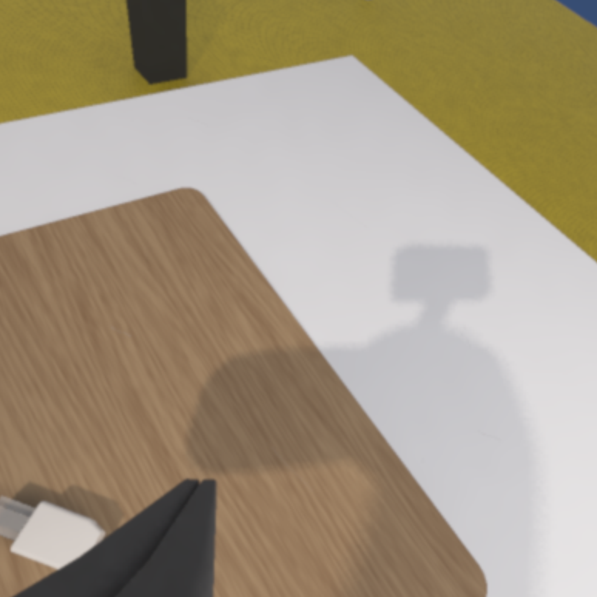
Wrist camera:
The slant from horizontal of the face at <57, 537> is 0°.
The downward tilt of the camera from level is 53°.
